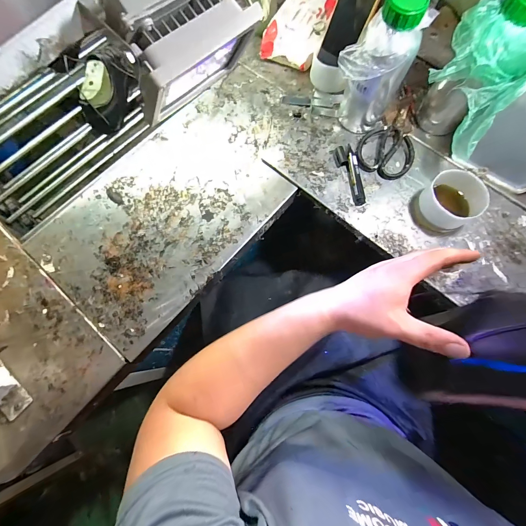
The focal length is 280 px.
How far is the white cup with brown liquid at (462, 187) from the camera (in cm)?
47.5
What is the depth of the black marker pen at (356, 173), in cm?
52.2
